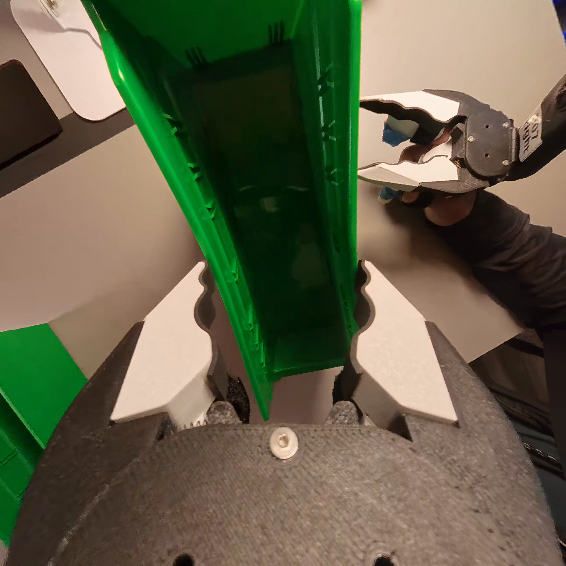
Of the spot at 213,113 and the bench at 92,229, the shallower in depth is the spot at 213,113.
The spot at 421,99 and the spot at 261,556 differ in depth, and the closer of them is the spot at 261,556.
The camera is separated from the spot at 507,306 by 39.3 cm.
